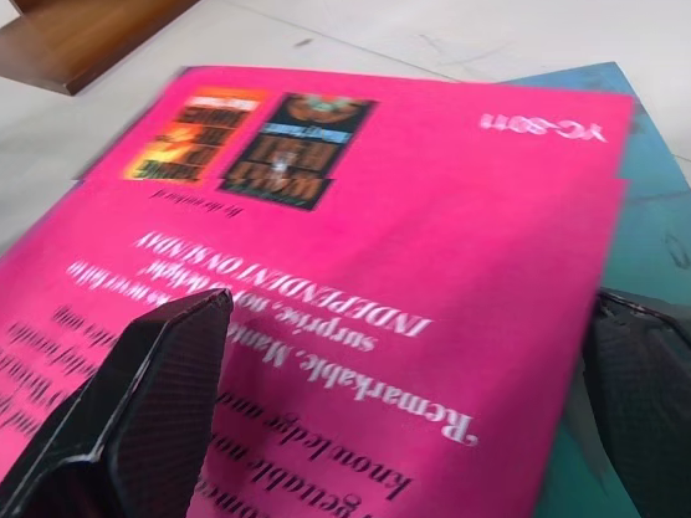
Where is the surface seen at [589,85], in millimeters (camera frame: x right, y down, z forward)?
(83, -59, 161)

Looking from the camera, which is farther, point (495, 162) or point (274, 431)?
point (495, 162)

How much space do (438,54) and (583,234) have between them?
0.604 ft

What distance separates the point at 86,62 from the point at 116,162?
9.45 inches

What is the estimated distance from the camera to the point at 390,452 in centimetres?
8.5

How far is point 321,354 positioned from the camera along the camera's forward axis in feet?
0.33

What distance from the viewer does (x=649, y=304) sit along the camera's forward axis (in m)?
0.08

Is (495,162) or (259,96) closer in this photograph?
(495,162)

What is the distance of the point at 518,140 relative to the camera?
0.12m

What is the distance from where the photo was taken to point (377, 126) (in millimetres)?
133

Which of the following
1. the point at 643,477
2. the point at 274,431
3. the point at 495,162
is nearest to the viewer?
the point at 643,477

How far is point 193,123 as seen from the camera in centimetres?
15.4

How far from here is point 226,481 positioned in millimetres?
90

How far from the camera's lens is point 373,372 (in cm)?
9.4

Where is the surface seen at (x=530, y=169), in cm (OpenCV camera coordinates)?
(4.3, -2.1, 11.1)

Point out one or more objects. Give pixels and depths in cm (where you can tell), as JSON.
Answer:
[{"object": "teal book", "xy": [635, 203]}, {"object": "pink cover", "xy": [373, 203], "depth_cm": 11.8}]

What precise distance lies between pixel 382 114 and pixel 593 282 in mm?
72

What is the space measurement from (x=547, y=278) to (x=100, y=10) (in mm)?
440
